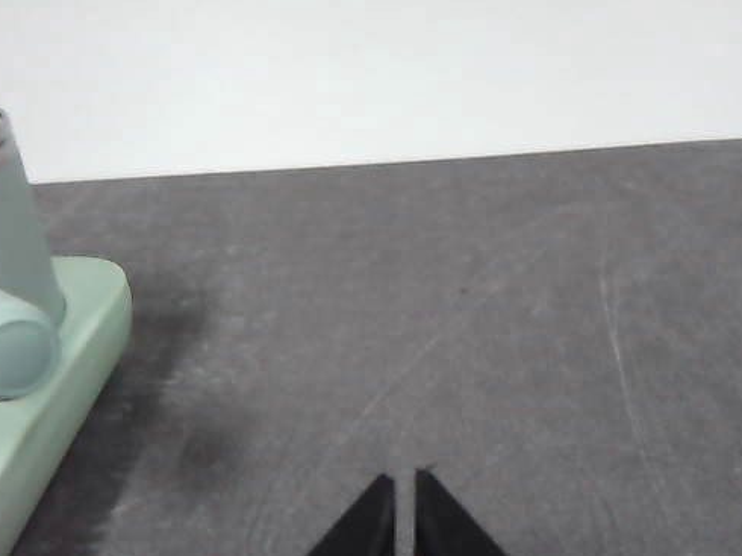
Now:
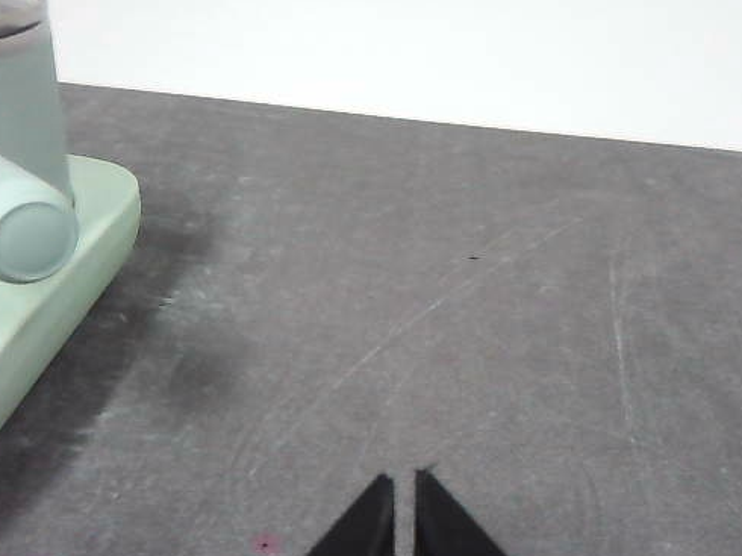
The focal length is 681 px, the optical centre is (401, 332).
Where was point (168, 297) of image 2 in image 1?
[170, 379]
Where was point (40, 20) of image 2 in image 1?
[5, 138]
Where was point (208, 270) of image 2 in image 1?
[205, 346]
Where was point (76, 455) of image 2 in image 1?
[95, 553]
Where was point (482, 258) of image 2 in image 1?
[472, 289]
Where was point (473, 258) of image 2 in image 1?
[463, 291]
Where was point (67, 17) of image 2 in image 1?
[44, 120]
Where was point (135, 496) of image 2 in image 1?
out of view
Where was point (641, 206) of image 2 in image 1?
[623, 212]
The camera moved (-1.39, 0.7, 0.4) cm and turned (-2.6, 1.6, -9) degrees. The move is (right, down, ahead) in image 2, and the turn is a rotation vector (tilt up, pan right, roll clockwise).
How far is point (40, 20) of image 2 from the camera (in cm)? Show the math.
Same point in image 1: (5, 138)
Lens distortion: small
With the camera's turn undone = (5, 138) rotated by (2.6, -1.6, 9) degrees = (12, 37)
Disparity in x = 12 - 40 = -28 px
Pixels from centre = 12 - 401 = -389 px
Depth = (focal length * move right - pixels from centre * move ahead) / disparity = (681 * (-1.39) - (-389) * 0.4) / (-28) = (-946.59 - (-155.6)) / (-28) = -790.99 / (-28) = 28.2 cm
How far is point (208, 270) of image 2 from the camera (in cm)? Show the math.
Same point in image 1: (205, 346)
Lens distortion: small
With the camera's turn undone = (205, 346) rotated by (2.6, -1.6, 9) degrees = (187, 283)
Disparity in x = 187 - 208 = -21 px
Pixels from centre = 187 - 401 = -214 px
Depth = (focal length * move right - pixels from centre * move ahead) / disparity = (681 * (-1.39) - (-214) * 0.4) / (-21) = (-946.59 - (-85.6)) / (-21) = -860.99 / (-21) = 41.0 cm
